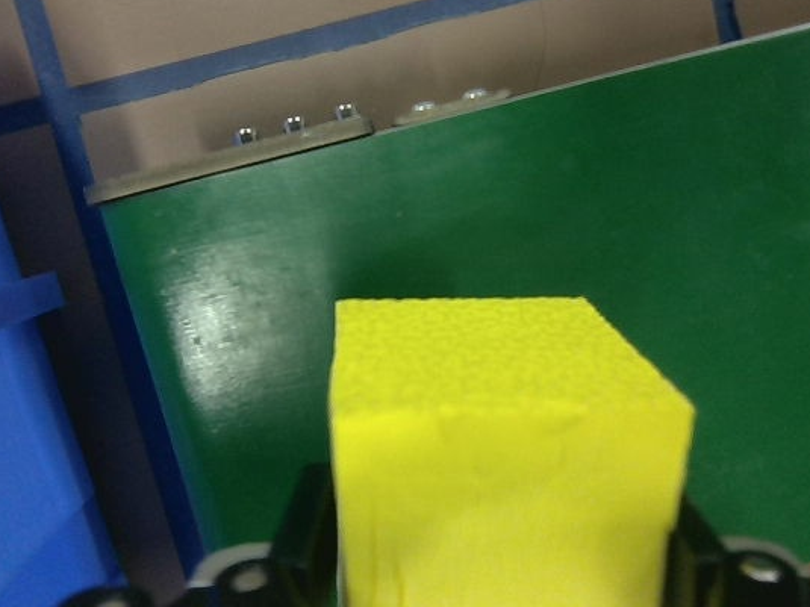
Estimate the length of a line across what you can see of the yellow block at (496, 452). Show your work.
Actual size ≈ 6.3 cm
Edge pixels: (332, 452), (688, 452)
Apparent size = 688 − 332 = 356 px
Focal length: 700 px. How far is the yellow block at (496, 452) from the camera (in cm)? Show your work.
Distance from the camera = focal length × actual size / apparent size = 700 × 6.3 / 356 = 12.4 cm
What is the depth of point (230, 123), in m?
0.26
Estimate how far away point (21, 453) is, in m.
0.23
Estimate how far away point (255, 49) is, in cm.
25.2
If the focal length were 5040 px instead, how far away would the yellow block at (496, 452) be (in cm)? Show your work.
Distance from the camera = focal length × actual size / apparent size = 5040 × 6.3 / 356 = 89.2 cm
